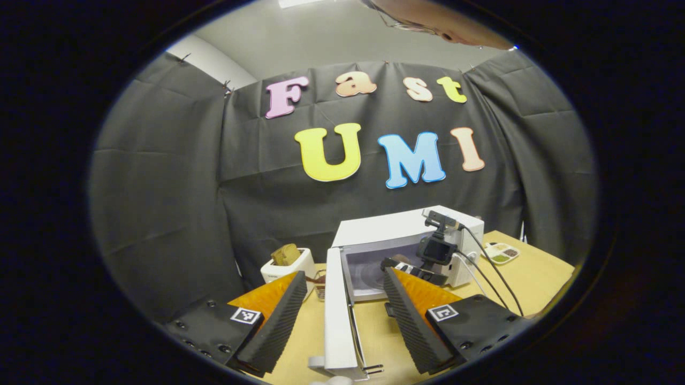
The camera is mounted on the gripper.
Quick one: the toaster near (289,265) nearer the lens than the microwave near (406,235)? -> no
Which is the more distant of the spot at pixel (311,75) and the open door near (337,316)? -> spot at pixel (311,75)
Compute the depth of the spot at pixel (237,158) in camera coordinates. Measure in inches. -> 31.6
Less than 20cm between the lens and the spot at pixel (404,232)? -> no
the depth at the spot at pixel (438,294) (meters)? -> 0.084
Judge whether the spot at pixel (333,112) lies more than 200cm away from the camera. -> no
